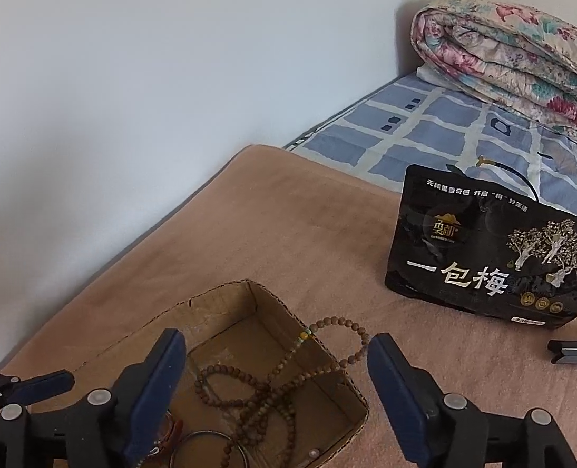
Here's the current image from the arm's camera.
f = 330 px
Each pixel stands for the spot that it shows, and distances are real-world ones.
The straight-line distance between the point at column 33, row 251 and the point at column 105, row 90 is 21.1 cm.
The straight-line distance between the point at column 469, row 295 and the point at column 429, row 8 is 78.9 cm.
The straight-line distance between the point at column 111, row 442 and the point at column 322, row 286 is 30.2 cm.
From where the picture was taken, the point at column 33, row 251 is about 30.3 cm away.
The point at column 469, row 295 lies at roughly 29.1 cm from the camera.
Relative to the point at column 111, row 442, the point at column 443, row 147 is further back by 50.4 cm.
